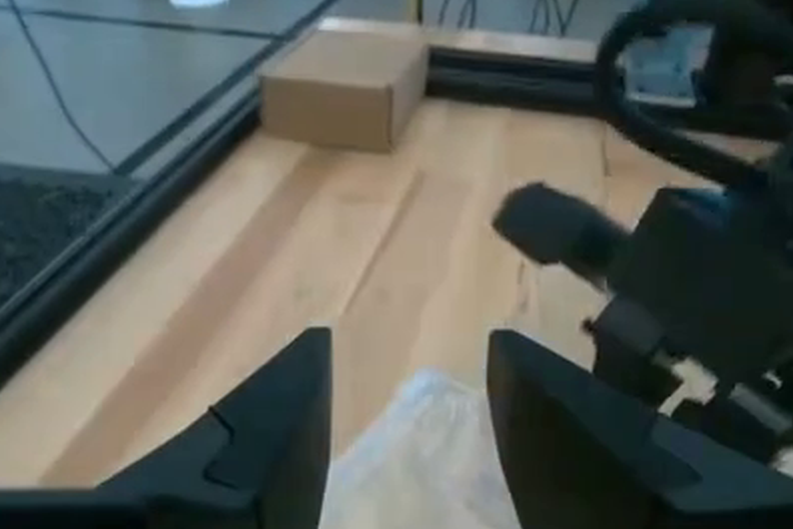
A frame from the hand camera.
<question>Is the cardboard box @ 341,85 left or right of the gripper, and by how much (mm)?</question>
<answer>Left 22 mm.</answer>
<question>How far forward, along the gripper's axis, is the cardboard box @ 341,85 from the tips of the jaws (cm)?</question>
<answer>38.6 cm.</answer>
